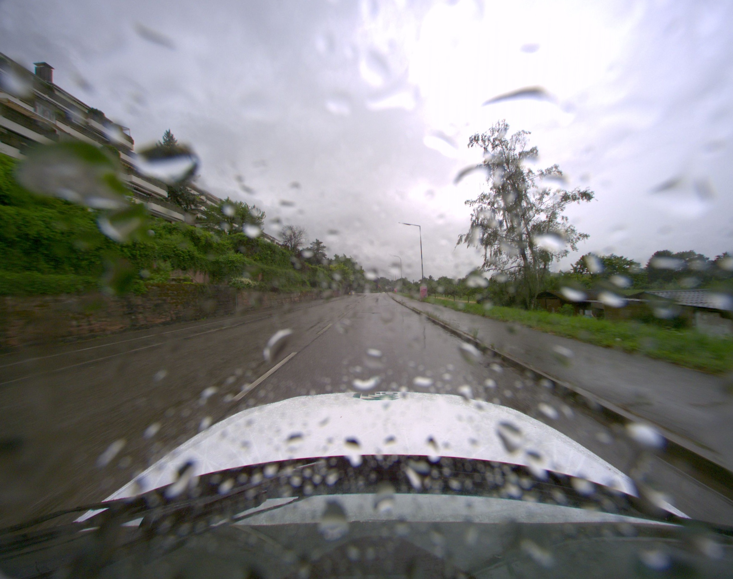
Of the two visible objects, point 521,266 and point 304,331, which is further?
point 521,266

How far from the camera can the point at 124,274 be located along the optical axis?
37.5 feet

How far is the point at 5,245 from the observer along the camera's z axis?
24.9 feet

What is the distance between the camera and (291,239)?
38.4 metres

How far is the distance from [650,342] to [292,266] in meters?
35.1

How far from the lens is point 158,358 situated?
6.61 m

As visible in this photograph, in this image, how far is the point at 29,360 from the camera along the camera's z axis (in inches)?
114

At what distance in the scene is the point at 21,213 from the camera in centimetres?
796

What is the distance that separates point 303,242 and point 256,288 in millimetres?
17270

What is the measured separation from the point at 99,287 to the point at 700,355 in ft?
51.4

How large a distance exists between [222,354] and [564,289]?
24835 mm

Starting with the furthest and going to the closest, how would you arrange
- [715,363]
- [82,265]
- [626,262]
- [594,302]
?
1. [626,262]
2. [594,302]
3. [82,265]
4. [715,363]

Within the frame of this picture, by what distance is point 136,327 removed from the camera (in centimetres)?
1074

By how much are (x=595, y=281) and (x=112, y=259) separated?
134ft

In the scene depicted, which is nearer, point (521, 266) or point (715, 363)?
point (715, 363)

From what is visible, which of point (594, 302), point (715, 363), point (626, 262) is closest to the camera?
point (715, 363)

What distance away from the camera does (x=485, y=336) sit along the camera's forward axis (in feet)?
25.7

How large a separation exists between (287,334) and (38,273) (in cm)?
725

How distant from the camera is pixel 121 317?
1016cm

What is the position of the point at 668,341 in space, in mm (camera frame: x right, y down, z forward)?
(5575, 1004, 5147)

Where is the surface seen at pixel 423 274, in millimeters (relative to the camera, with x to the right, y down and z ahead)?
(5755, -1496, 30623)

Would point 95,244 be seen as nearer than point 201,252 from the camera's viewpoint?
Yes

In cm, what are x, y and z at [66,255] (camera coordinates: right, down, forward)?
(-1010, -104, 906)
